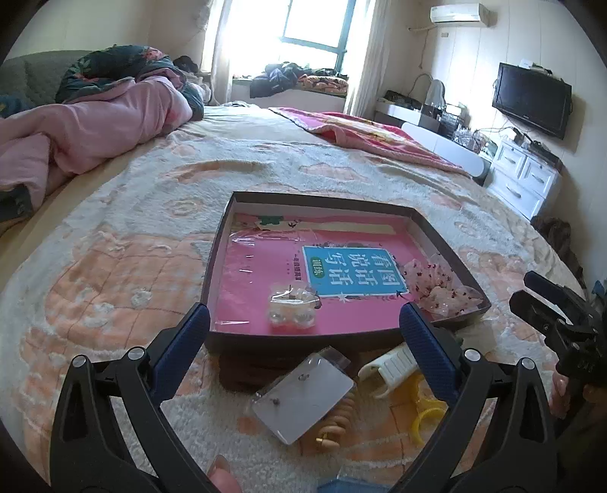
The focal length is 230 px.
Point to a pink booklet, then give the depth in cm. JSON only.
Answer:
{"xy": [266, 266], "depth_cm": 26.1}

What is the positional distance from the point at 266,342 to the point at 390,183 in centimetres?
53.6

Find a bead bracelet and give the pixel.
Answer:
[337, 425]

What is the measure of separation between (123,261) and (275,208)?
228 mm

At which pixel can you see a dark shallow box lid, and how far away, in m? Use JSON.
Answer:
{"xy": [224, 243], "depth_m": 0.263}

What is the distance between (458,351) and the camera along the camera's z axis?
0.220 ft

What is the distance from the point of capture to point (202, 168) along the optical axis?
460 millimetres

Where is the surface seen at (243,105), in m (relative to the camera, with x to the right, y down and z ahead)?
(-0.591, -1.365, 2.004)

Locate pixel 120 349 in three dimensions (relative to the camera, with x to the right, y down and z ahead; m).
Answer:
(-0.158, 0.093, 0.141)

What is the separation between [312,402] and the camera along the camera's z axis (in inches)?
5.05

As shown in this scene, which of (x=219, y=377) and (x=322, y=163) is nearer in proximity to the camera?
(x=219, y=377)

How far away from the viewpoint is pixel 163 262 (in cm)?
24.1

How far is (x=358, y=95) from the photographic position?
7.767 ft

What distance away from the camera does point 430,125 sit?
196.2cm

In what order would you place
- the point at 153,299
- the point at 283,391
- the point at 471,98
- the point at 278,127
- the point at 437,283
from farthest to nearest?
the point at 471,98
the point at 278,127
the point at 437,283
the point at 153,299
the point at 283,391

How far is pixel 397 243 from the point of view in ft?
1.125

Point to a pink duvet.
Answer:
(95, 129)

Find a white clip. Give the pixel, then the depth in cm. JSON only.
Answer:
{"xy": [390, 368], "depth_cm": 14.1}

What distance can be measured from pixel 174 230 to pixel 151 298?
124 mm

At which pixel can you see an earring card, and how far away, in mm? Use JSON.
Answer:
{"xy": [304, 394], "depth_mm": 132}

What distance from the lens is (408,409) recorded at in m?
0.143

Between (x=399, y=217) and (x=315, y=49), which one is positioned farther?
(x=315, y=49)

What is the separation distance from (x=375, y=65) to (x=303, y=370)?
3.157 metres
